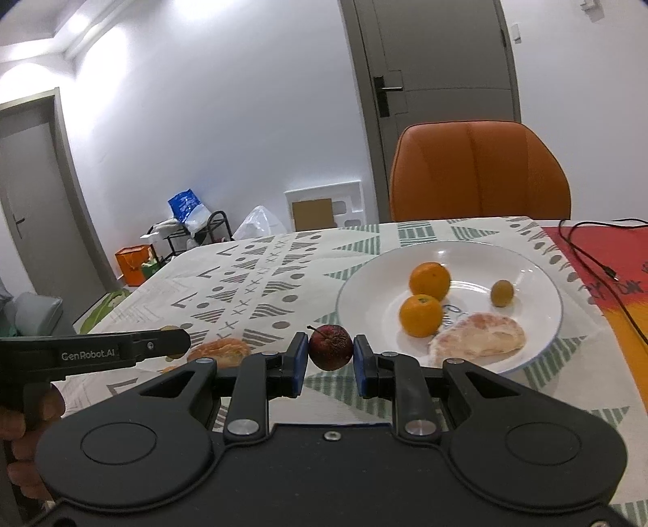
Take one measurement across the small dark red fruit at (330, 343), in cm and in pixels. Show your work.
True span ≈ 2.1 cm
Endpoints: (329, 324), (332, 371)
Span in pixels = √((332 - 329)² + (371 - 324)²) = 47 px
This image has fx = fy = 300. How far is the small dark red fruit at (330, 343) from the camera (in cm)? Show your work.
Depth = focal length · true span / span in pixels = 300 · 2.1 / 47 = 13.4 cm
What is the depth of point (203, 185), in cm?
185.2
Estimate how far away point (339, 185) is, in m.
1.674
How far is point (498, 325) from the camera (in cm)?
22.1
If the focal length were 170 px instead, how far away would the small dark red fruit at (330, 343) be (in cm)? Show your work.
Depth = focal length · true span / span in pixels = 170 · 2.1 / 47 = 7.6 cm
